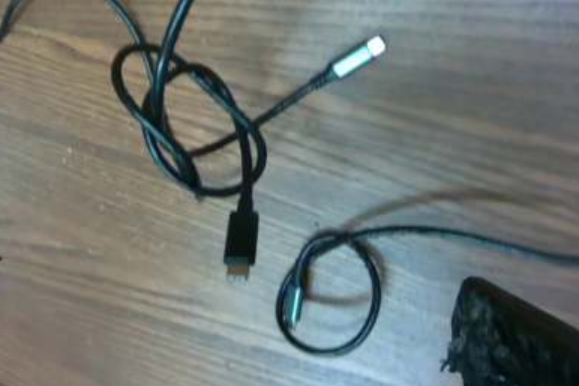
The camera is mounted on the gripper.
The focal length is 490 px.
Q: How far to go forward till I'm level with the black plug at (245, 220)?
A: 9.1 cm.
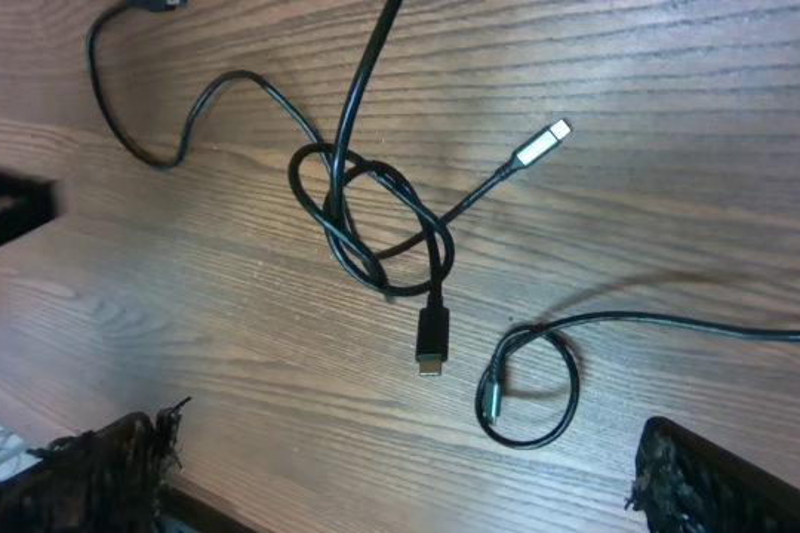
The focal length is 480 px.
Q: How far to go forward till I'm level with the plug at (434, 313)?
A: 9.2 cm.
